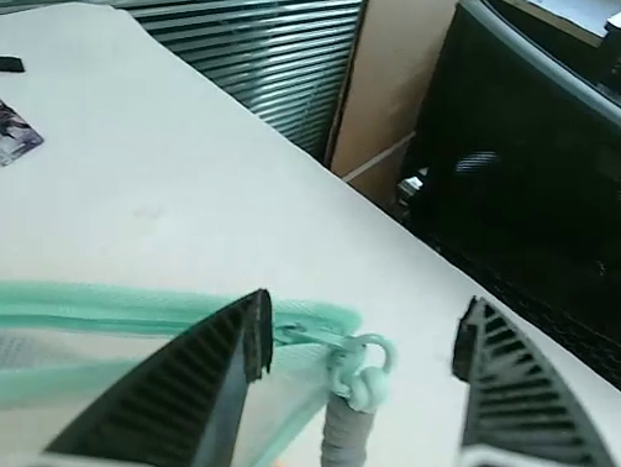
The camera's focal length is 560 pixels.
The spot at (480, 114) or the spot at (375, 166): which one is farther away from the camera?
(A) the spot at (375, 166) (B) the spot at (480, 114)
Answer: A
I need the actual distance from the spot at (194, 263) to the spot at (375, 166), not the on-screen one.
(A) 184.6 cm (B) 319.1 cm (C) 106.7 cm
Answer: C
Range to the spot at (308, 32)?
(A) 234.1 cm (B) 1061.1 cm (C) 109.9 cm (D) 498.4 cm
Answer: C
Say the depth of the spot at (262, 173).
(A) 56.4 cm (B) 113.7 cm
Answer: A
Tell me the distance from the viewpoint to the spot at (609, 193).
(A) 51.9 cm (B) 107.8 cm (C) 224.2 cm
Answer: A
